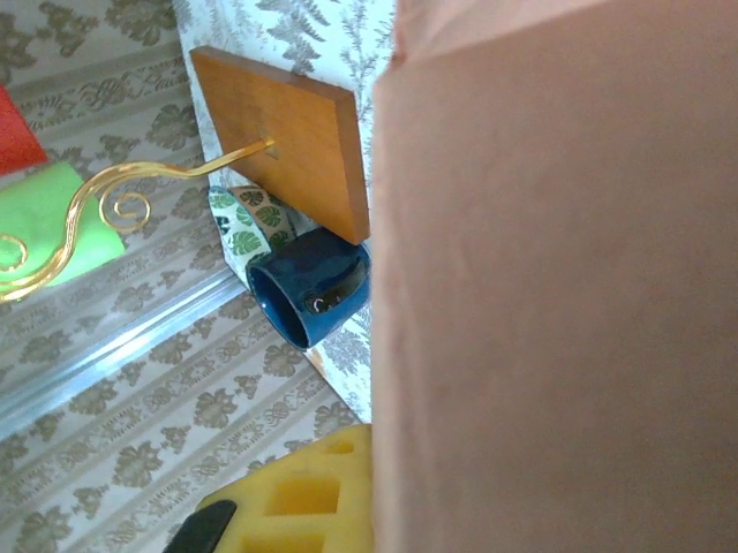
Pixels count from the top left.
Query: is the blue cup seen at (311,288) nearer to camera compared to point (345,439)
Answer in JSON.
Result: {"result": false}
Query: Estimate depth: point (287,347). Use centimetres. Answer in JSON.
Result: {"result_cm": 81.8}
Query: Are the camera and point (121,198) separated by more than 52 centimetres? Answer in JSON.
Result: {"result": false}
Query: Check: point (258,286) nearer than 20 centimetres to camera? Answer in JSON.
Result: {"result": false}
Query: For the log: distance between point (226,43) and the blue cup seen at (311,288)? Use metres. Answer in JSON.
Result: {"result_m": 0.228}
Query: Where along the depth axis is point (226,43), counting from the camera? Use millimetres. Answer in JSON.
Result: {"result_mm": 385}
